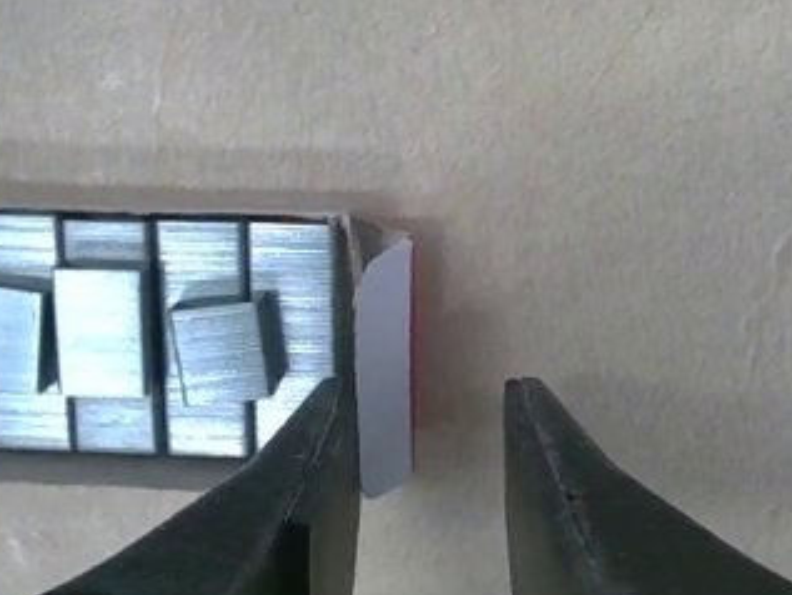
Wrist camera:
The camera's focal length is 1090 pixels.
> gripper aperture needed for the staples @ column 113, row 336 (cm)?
1.3 centimetres
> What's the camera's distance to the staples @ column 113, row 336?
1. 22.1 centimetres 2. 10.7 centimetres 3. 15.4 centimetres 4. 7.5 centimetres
3
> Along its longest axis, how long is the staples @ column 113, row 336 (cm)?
1.9 centimetres
